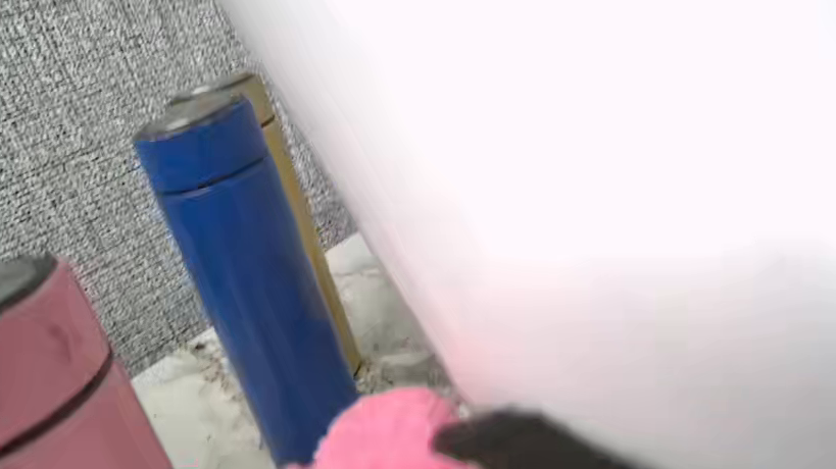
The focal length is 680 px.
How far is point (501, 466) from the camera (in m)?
0.066
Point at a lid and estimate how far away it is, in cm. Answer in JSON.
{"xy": [196, 145], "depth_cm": 33.1}
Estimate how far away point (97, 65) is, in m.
0.614
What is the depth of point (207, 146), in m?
0.333
